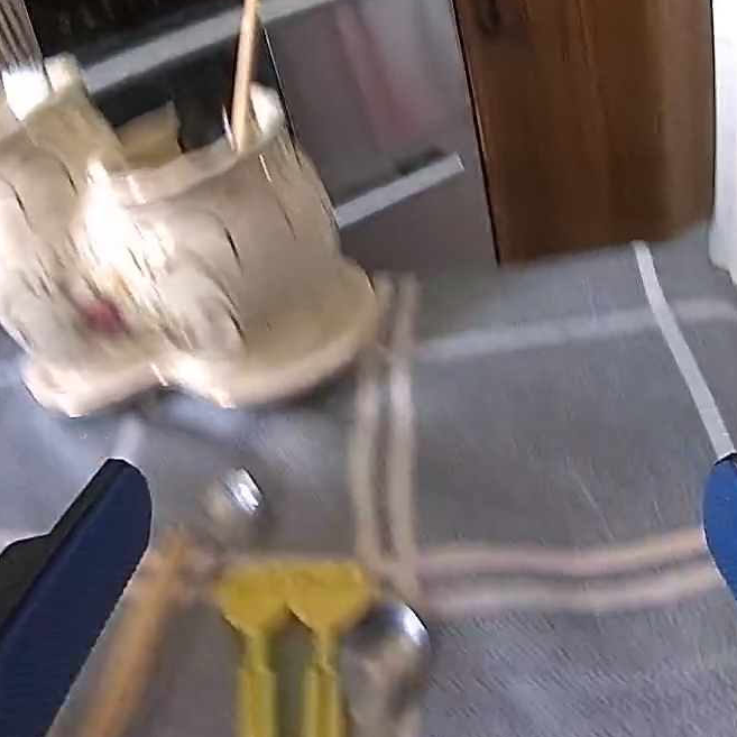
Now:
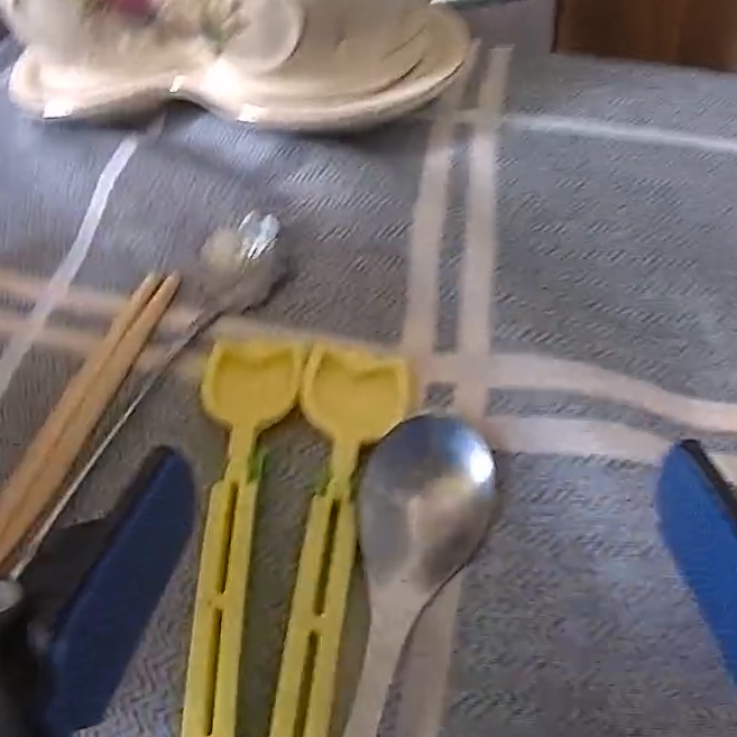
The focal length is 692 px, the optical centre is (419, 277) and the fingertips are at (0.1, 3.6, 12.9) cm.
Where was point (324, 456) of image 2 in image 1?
[311, 642]
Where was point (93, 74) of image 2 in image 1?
[92, 375]
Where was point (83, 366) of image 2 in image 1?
[142, 607]
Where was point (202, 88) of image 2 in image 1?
[177, 376]
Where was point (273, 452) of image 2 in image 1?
[279, 645]
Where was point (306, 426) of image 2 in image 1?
[297, 623]
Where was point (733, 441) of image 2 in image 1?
[608, 579]
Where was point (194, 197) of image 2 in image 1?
[193, 464]
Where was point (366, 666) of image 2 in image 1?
out of view
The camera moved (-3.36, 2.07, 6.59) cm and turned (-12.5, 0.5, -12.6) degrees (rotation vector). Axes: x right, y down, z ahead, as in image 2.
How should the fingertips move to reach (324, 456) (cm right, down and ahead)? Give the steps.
Same point in image 1: (311, 642)
Lens distortion: too large to triangulate
Depth ≈ 15.0 cm
Right of the camera = (x − centre x) × depth ÷ focal length = (324 − 419) × 15.0 ÷ 692 = -2.1 cm
Down from the camera = (y − centre y) × depth ÷ focal length = (456 − 277) × 15.0 ÷ 692 = 3.9 cm
Offset = (right, down, depth) − fingertips = (-2.1, 3.9, 15.0) − (0.1, 3.6, 12.9) = (-2.2, 0.3, 2.1) cm
Between the fingers? no
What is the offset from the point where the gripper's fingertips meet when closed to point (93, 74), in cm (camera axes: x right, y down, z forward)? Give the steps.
Same point in image 1: (92, 375)
Lens distortion: too large to triangulate
Depth ≈ 22.1 cm
Right of the camera ≈ -11.7 cm
Down from the camera ≈ -7.3 cm
Offset = (right, down, depth) − fingertips = (-11.7, -7.3, 22.1) − (0.1, 3.6, 12.9) = (-11.8, -10.9, 9.2) cm
Between the fingers? no
